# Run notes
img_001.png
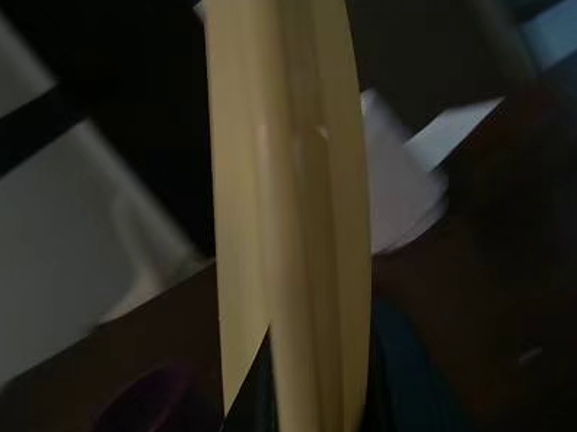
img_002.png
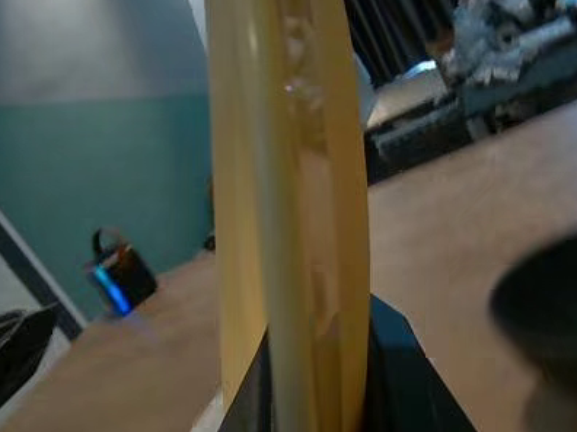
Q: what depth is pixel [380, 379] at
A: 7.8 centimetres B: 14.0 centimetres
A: A
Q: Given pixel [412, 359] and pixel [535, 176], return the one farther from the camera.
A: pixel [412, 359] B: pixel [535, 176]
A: B
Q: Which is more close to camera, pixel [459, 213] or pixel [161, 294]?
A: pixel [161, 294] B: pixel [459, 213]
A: B
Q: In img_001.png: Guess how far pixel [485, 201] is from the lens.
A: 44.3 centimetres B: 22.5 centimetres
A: A
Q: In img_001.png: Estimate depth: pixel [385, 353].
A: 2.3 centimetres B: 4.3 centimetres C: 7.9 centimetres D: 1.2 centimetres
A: C
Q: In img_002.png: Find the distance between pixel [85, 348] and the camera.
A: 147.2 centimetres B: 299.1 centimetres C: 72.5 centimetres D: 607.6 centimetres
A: C
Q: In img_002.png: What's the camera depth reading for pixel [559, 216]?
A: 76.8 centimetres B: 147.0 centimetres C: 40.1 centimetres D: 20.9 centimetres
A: C
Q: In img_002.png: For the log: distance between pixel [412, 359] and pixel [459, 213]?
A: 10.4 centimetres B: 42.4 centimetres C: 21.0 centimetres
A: B
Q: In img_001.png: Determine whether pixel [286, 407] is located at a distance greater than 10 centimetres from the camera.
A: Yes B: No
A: B
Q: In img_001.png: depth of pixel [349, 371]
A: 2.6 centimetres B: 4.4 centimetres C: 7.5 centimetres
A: C
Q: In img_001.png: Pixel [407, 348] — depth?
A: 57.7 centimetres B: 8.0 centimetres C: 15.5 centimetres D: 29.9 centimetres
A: B
